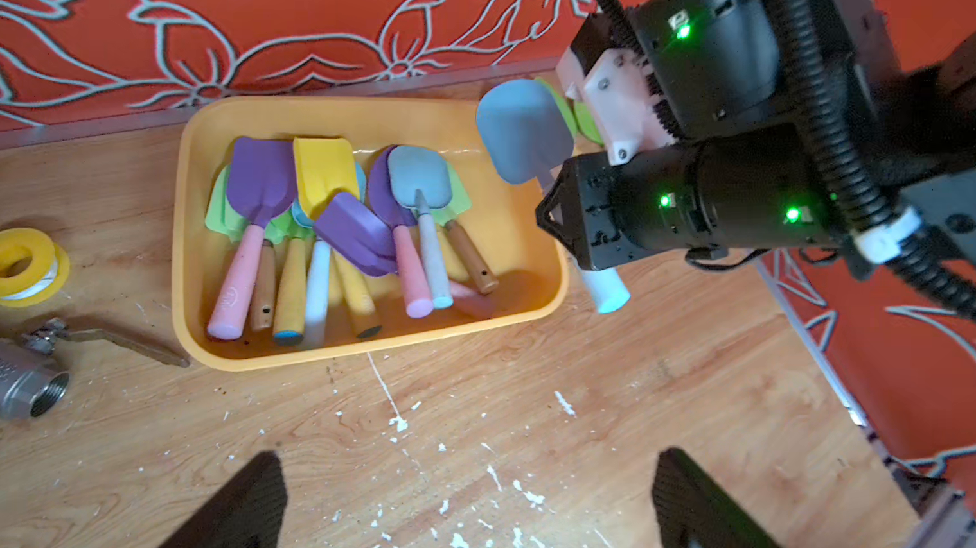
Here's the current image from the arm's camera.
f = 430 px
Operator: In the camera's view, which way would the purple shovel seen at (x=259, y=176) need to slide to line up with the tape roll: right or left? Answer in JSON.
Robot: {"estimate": "left"}
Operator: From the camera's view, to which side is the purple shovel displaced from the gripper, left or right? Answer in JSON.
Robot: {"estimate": "left"}
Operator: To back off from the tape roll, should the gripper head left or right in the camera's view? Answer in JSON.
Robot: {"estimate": "right"}
